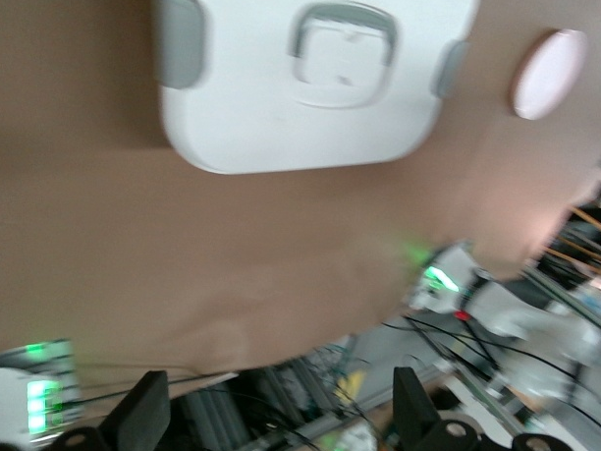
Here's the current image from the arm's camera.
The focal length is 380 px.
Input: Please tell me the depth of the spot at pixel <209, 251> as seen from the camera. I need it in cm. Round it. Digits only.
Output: 63
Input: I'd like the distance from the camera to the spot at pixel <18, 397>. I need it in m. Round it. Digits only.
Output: 0.54
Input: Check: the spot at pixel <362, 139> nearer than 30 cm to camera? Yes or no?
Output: no
